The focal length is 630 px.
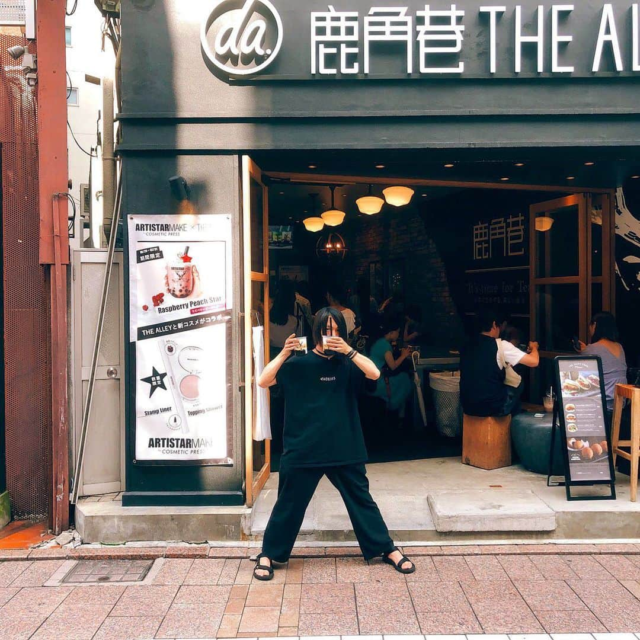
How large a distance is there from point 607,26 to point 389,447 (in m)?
4.76

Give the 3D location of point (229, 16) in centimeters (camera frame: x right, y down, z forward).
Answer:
(-74, -247, 517)

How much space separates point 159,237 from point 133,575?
8.49 feet

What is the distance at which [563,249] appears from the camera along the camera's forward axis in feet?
26.1

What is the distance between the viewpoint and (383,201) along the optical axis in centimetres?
931

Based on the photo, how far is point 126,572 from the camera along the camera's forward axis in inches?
181

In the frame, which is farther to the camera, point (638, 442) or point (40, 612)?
point (638, 442)

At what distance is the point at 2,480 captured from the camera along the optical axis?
552 cm

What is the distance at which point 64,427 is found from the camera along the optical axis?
5242 millimetres

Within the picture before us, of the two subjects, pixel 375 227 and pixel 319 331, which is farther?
pixel 375 227

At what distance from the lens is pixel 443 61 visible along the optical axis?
5.26m

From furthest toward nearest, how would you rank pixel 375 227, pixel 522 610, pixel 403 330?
1. pixel 375 227
2. pixel 403 330
3. pixel 522 610

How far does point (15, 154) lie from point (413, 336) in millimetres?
5421

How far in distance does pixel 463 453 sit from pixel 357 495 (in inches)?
99.7

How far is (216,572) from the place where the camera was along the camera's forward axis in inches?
178

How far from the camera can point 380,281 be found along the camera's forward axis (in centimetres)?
1284

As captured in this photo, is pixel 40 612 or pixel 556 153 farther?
pixel 556 153

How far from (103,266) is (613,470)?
15.5ft

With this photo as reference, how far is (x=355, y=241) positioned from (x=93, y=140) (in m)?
7.29

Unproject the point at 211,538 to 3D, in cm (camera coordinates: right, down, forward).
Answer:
(-86, 174, 504)

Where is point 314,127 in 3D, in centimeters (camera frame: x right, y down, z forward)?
(-4, -160, 526)

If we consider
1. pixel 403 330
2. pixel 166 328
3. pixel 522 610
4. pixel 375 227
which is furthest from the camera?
pixel 375 227

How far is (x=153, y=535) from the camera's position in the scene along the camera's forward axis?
5043mm
